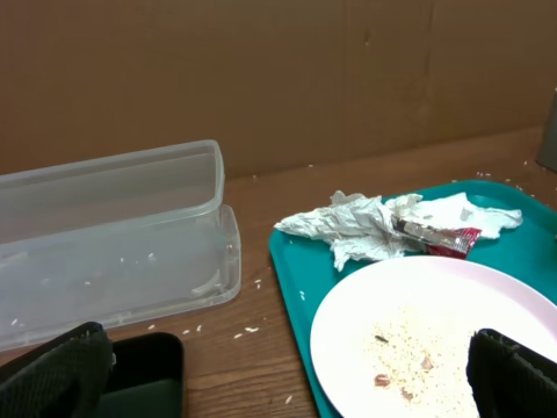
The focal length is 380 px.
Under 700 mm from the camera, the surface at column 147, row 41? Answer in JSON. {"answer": true}
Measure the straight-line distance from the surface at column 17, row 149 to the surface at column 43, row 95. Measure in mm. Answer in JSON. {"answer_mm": 93}
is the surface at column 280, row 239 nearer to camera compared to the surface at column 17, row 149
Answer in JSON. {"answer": true}
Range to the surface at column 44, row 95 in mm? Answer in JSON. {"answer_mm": 522}
